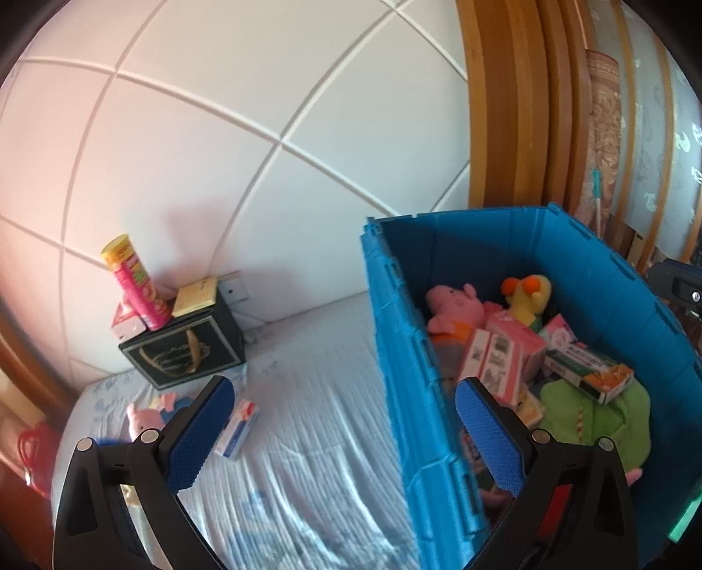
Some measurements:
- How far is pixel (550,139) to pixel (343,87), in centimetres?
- 56.1 centimetres.
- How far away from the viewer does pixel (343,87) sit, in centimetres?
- 42.7 centimetres.
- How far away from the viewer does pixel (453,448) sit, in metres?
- 0.149 metres.
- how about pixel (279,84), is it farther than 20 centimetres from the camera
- Yes.
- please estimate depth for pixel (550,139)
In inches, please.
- 18.8 inches.
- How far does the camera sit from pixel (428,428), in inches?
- 6.9 inches.
